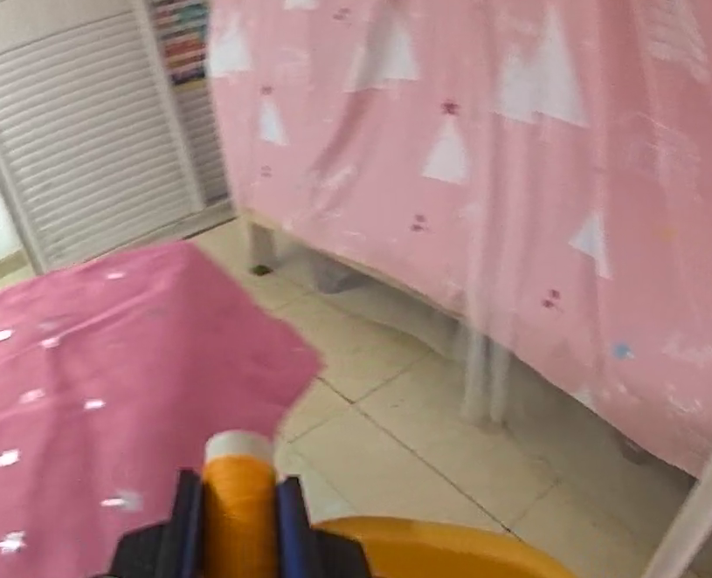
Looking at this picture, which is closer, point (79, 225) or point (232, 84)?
point (232, 84)

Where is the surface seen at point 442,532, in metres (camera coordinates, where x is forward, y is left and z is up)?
(0.268, -0.051, -0.128)

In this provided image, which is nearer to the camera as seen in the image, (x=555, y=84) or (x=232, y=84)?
(x=555, y=84)

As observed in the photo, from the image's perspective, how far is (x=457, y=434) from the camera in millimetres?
1168

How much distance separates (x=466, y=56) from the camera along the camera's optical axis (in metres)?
0.976

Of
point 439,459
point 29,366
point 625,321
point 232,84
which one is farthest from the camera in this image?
point 232,84

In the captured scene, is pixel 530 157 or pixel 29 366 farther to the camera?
pixel 530 157

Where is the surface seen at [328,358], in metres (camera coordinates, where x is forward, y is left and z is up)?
(1.442, 0.072, -0.186)

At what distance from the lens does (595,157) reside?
823 mm

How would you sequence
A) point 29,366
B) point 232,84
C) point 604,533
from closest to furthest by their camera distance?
point 29,366 → point 604,533 → point 232,84

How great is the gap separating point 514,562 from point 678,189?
0.731m

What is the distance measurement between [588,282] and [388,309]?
0.723 m

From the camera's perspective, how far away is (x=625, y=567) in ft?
2.728

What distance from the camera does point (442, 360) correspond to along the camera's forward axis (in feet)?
4.547

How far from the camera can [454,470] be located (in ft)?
3.560

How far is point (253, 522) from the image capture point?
9.9 cm

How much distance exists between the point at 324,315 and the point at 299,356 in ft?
3.992

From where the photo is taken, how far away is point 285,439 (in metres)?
1.202

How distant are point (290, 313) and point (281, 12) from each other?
892 mm

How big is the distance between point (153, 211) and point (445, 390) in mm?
1469

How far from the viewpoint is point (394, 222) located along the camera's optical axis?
122.9 cm

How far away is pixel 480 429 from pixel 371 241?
0.506 m

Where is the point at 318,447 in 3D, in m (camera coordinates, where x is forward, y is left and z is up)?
(1.177, 0.079, -0.356)
